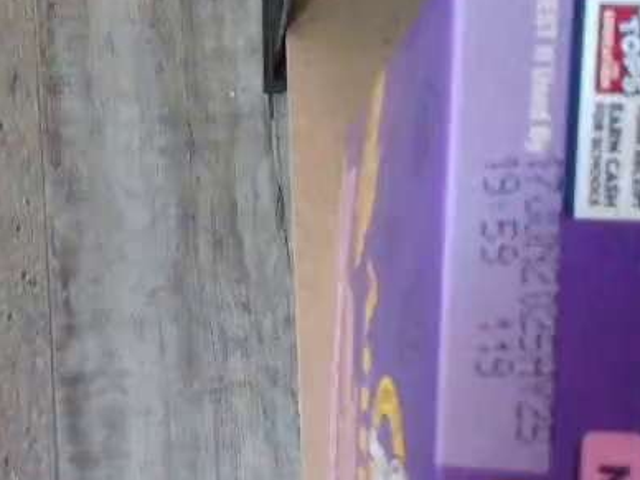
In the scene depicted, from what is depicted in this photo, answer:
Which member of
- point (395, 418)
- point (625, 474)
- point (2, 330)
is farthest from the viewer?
point (2, 330)

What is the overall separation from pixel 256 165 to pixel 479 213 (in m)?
0.276

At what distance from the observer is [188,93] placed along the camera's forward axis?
0.378 meters

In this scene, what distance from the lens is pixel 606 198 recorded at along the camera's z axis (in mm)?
108

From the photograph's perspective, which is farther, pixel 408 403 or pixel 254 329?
pixel 254 329

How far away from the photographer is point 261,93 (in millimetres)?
381

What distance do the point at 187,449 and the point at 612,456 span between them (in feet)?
0.935

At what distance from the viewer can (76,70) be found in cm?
37.4

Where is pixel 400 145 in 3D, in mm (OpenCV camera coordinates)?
(12, -14, 144)

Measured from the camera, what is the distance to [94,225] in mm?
374

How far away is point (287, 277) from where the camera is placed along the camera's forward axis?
0.380 meters

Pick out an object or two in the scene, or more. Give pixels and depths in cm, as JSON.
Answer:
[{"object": "tan shelf board", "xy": [329, 50], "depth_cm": 30.9}]

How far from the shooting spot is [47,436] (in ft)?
1.213

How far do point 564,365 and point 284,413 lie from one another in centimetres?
27.9

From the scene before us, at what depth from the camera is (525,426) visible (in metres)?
0.108

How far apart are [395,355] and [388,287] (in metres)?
0.013

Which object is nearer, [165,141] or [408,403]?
[408,403]

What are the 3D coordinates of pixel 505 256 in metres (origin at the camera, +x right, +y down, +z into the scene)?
(0.020, 0.002, 0.108)
